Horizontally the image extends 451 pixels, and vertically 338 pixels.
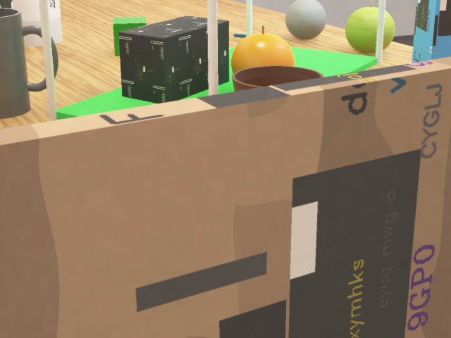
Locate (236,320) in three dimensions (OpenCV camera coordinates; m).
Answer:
(0.005, 0.076, 0.391)

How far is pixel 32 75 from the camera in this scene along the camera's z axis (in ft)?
3.481

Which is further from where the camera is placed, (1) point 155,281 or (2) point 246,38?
(2) point 246,38

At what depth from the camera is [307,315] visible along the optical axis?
41.6 cm

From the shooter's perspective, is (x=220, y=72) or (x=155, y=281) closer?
(x=155, y=281)

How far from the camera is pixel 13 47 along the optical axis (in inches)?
33.86

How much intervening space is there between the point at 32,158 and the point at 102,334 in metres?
0.093

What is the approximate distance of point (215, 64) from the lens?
735 mm

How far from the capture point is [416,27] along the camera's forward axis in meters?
0.989

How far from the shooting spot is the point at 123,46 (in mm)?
902

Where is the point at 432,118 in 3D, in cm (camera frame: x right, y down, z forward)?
(11.1, -2.7, 41.8)

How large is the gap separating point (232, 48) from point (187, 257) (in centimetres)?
84.5

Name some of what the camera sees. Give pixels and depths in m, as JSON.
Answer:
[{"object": "ball", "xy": [305, 19], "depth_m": 1.232}]

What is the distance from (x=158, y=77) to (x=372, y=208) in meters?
0.510

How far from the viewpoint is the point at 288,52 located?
2.985 feet

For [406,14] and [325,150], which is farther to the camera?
[406,14]

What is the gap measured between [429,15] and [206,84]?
0.925 feet

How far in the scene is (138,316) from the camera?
36.0 centimetres
